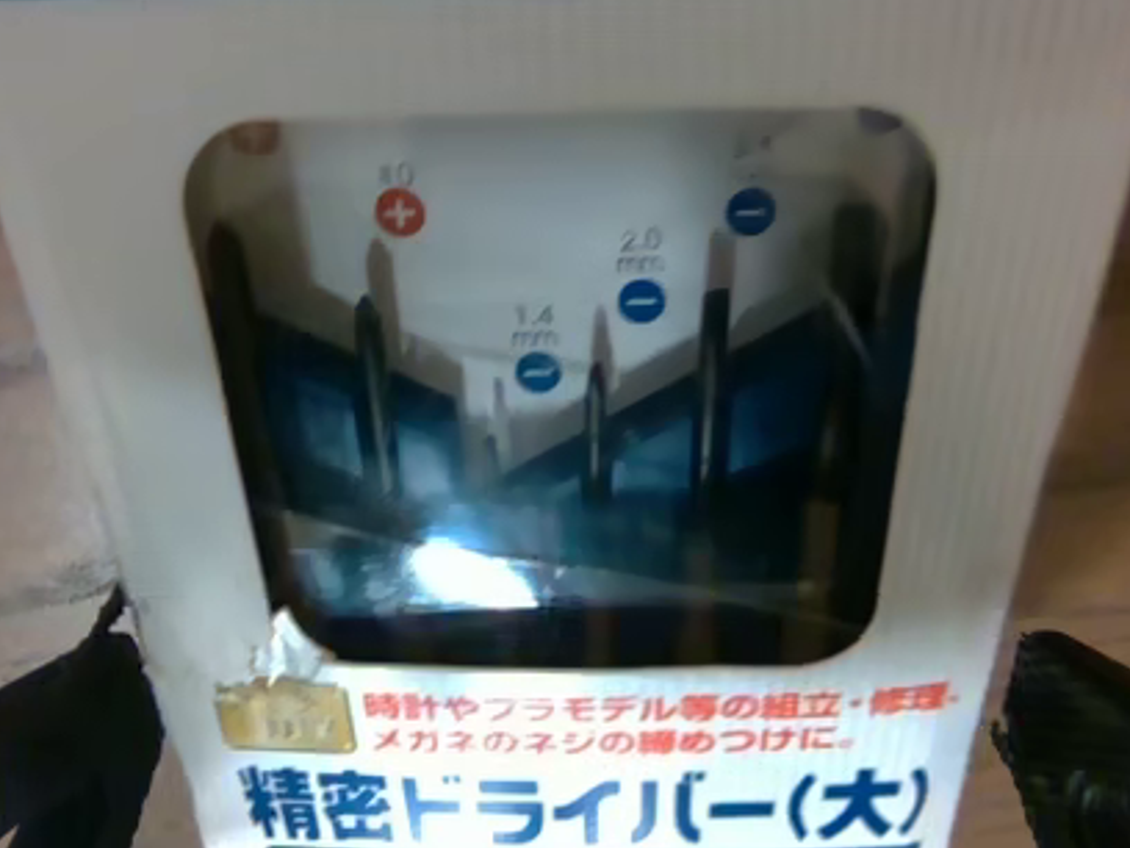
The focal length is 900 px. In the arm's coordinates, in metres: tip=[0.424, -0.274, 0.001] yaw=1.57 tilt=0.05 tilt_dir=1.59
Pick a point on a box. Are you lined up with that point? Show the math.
Box: at (560, 203)
Where the gripper would land: (571, 708)
Gap right in the picture ≈ -0.001 m
Gap up in the picture ≈ 0.054 m
Picture right, in the arm's axes = (cos(yaw), sin(yaw)) = (cos(1.57), sin(1.57)) = (0.001, 1.000)
Picture up, in the arm's axes = (-sin(yaw), cos(yaw)) = (-1.000, 0.001)
Move = gap right × picture right + gap up × picture up = -0.001 × (0.001, 1.000) + 0.054 × (-1.000, 0.001) = (-0.054, -0.001) m
Target = tip + move = (0.424, -0.274) + (-0.054, -0.001) = (0.370, -0.275) m
Distance to move = √((-0.054)² + (-0.001)²) = 0.054 m
Lined up (within 0.02 m)? 0.054 ≥ 0.02, so no
